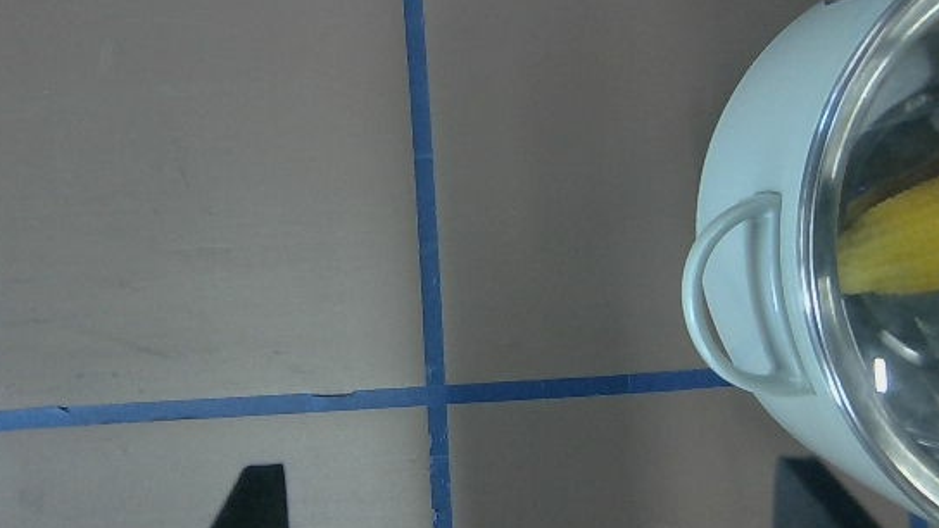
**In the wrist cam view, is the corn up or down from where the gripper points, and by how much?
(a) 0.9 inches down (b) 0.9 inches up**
(b) 0.9 inches up

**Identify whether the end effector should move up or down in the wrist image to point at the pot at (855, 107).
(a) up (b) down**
(a) up

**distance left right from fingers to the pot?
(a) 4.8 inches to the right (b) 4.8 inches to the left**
(a) 4.8 inches to the right

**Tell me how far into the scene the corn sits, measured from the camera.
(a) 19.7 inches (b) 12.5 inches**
(b) 12.5 inches

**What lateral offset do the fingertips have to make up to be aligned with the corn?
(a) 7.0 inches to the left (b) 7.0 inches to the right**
(b) 7.0 inches to the right

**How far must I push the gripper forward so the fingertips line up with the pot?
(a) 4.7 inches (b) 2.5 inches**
(a) 4.7 inches

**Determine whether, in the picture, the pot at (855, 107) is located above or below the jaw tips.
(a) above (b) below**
(a) above

